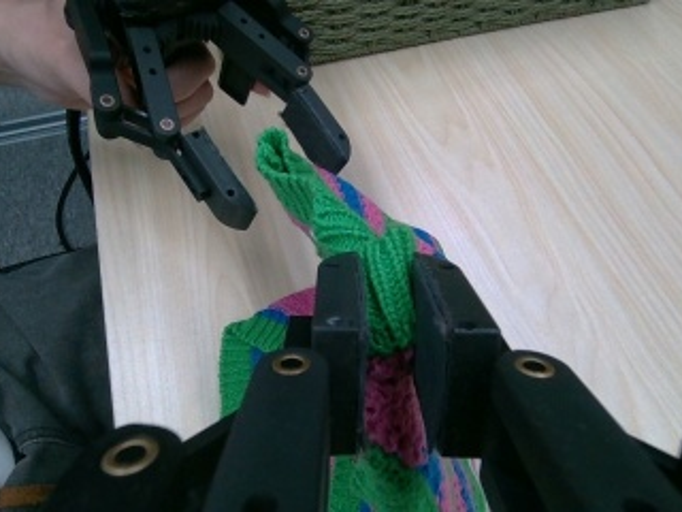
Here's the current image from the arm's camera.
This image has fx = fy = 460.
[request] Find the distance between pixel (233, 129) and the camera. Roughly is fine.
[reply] Approximately 33 cm
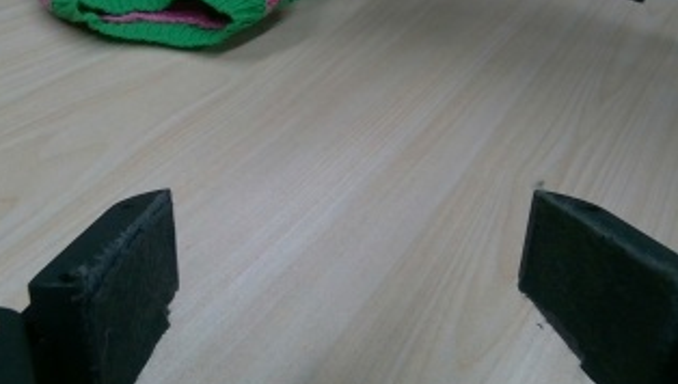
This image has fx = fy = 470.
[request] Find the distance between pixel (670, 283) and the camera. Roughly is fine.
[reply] Approximately 7 cm
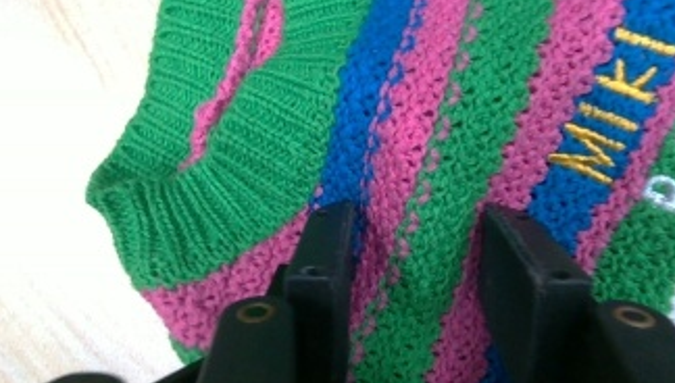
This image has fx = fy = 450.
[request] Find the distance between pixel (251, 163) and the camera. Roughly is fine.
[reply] Approximately 9 cm
